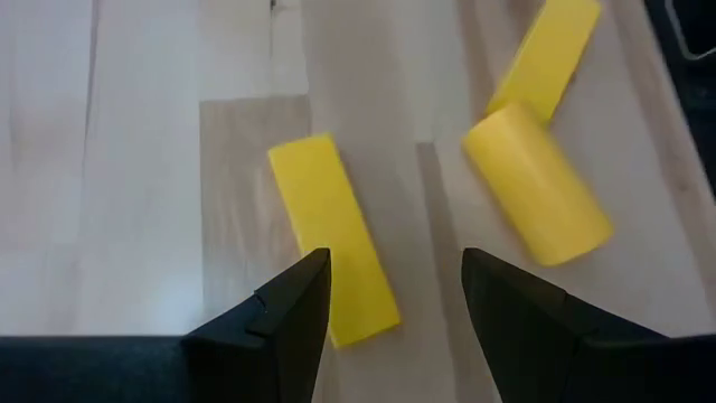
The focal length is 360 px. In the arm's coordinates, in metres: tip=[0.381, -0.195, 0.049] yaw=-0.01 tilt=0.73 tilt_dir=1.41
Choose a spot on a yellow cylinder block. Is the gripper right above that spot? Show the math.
Yellow cylinder block: at (538, 186)
Going straight down, the gripper lands at: (383, 278)
Offset right in the picture ≈ 0.055 m
Offset up in the picture ≈ 0.032 m
Picture right, in the arm's axes = (cos(yaw), sin(yaw)) = (cos(-0.01), sin(-0.01)) = (1.000, -0.010)
Picture up, in the arm's axes = (-sin(yaw), cos(yaw)) = (0.010, 1.000)
Move = offset right · picture right + offset up · picture up = 0.055 · (1.000, -0.010) + 0.032 · (0.010, 1.000) = (0.055, 0.031) m
Target = tip + move = (0.381, -0.195) + (0.055, 0.031) = (0.436, -0.164) m
Distance to move = √(0.055² + 0.031²) = 0.063 m
Lined up (within 0.02 m)? 0.063 ≥ 0.02, so no
